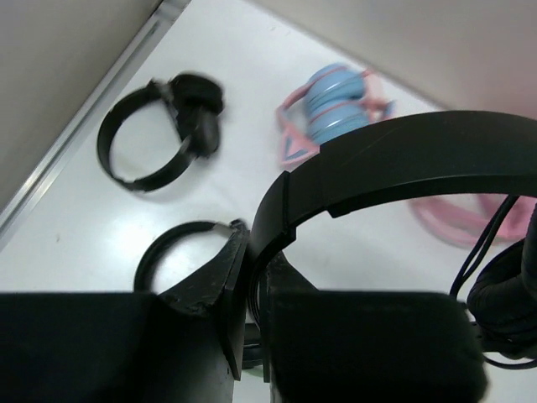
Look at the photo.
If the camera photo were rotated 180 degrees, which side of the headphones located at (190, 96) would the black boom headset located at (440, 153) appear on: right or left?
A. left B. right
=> A.
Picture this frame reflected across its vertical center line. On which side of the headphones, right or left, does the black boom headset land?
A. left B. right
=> A.
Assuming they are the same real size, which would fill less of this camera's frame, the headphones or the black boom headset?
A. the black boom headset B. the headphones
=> B.
